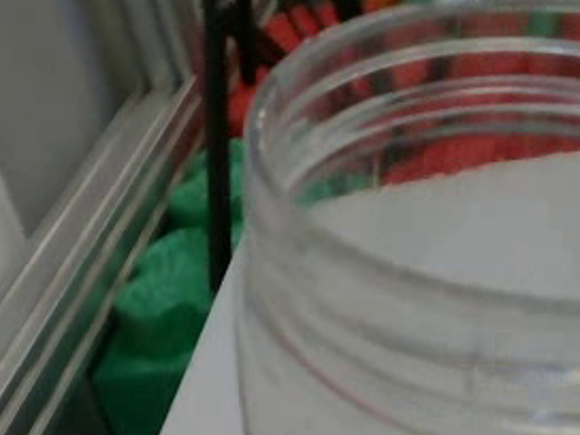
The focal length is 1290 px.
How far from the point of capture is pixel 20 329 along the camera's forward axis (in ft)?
2.633

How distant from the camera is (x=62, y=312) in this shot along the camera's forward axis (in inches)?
32.85

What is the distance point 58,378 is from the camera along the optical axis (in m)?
0.809

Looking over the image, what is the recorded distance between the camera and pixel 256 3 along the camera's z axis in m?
1.303

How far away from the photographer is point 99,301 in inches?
34.77

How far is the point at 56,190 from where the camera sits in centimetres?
100.1
